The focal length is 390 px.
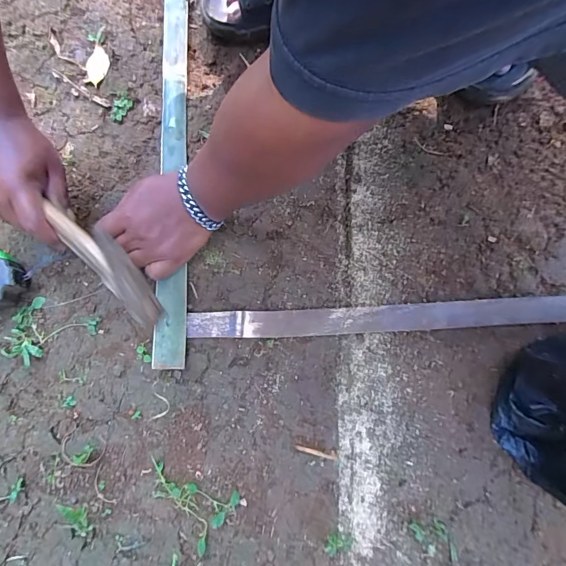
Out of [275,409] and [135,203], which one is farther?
[275,409]

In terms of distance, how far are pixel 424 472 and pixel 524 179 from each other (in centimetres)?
36.6

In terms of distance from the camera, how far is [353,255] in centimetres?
46.0

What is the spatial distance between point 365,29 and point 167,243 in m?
0.292

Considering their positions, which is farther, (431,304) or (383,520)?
(431,304)

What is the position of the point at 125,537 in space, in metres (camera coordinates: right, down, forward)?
(-0.154, 0.247, 0.369)

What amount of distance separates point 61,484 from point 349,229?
41.1 cm

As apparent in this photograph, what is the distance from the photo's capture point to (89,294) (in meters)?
0.418

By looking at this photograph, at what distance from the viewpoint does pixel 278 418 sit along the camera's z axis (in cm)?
41.5

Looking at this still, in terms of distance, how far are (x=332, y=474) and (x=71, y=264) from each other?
0.362 meters

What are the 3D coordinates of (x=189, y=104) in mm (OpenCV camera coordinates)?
(-123, -231, 482)

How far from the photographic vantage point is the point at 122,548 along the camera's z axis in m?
0.365

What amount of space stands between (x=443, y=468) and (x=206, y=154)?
0.382m

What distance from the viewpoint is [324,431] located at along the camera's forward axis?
41.5 cm

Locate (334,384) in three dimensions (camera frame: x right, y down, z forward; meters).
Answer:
(0.052, 0.107, 0.427)

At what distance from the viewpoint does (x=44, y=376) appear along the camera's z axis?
1.294 feet

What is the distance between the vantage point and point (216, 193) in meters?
0.351

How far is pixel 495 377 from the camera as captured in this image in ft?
1.460

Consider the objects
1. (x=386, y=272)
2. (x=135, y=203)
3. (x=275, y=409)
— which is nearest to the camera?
(x=135, y=203)

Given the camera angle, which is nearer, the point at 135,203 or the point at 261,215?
the point at 135,203

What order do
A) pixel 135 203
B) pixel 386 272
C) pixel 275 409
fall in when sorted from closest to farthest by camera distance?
pixel 135 203 < pixel 275 409 < pixel 386 272

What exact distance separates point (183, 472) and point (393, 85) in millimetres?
384

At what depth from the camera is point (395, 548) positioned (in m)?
0.398
